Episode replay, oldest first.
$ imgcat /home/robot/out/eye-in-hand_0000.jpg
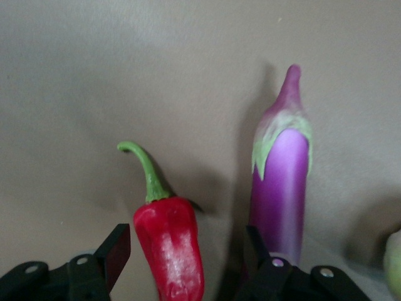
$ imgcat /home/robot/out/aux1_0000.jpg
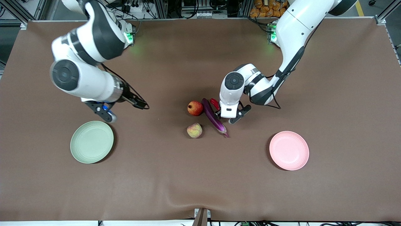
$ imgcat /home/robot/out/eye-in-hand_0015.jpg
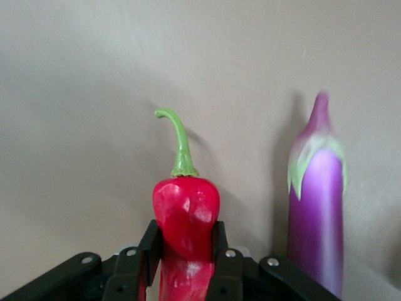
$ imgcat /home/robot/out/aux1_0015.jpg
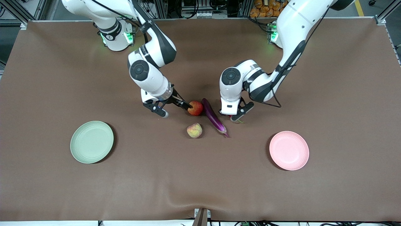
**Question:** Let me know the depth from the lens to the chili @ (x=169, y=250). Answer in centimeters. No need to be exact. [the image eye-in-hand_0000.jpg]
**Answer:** About 16 centimeters

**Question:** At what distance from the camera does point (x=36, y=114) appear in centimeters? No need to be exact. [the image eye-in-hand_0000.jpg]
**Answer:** About 18 centimeters

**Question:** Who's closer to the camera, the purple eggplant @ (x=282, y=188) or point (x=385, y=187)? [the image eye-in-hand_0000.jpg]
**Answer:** The purple eggplant @ (x=282, y=188)

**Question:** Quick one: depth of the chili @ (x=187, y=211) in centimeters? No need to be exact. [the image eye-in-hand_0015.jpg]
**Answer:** About 14 centimeters

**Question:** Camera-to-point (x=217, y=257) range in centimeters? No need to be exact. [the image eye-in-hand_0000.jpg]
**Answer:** About 19 centimeters

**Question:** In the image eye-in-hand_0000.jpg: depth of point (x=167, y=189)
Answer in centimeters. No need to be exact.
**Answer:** About 18 centimeters

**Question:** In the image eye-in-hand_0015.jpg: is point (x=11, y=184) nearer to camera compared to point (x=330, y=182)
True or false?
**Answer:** False

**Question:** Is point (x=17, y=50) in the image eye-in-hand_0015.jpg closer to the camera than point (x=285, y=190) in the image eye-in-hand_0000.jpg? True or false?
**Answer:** False

